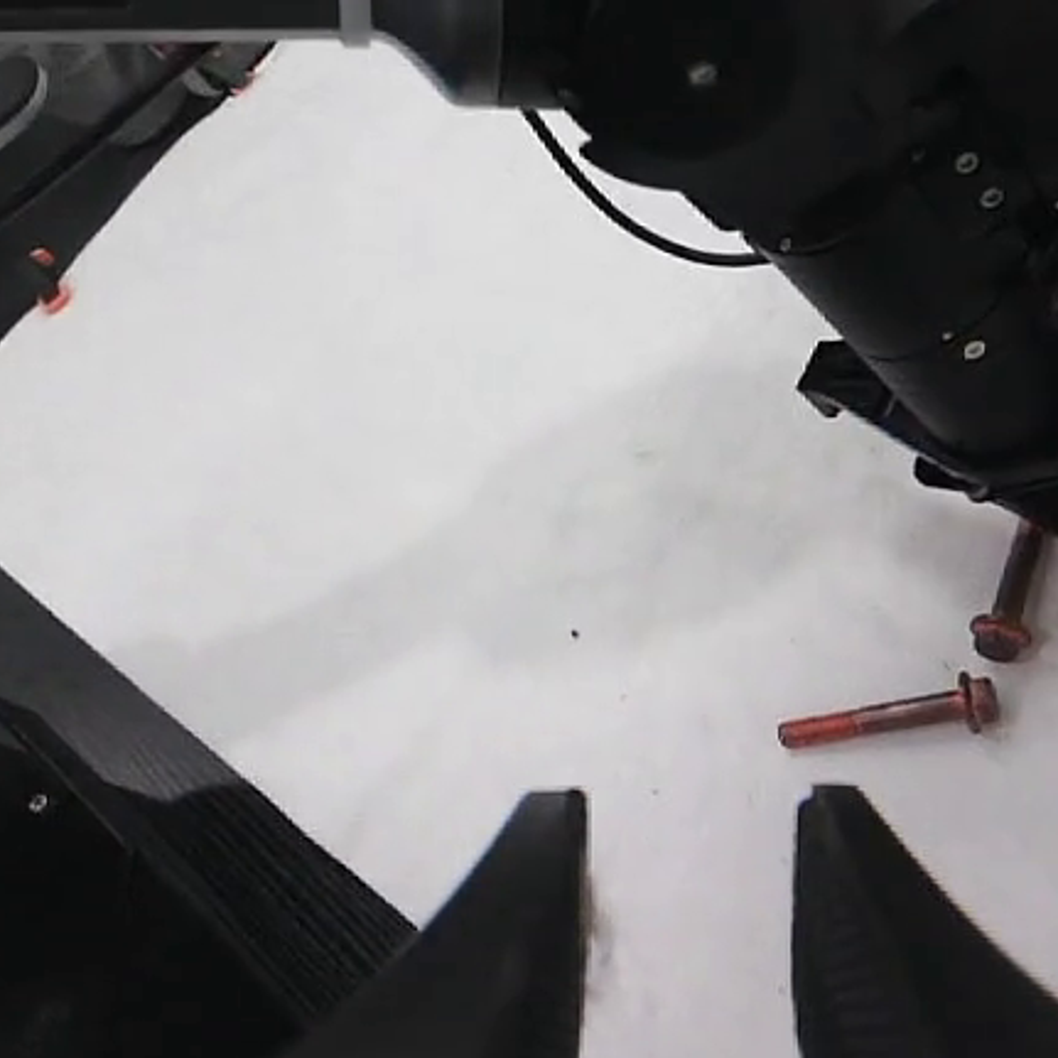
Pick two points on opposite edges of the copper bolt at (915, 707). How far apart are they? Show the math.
Actual size ≈ 6.4 cm
Endpoints: (807, 717), (997, 700)
Size in pixels = √((997 - 807)² + (717 - 700)²) = 191 px
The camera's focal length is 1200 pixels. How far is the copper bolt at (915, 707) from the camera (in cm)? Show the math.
Distance from the camera = focal length × actual size / size in pixels = 1200 × 6.4 / 191 = 40.2 cm
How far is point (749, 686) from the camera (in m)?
0.430
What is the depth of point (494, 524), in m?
0.505
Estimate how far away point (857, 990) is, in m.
0.094
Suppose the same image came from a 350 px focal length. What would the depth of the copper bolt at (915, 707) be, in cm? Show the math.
Distance from the camera = focal length × actual size / size in pixels = 350 × 6.4 / 191 = 11.7 cm
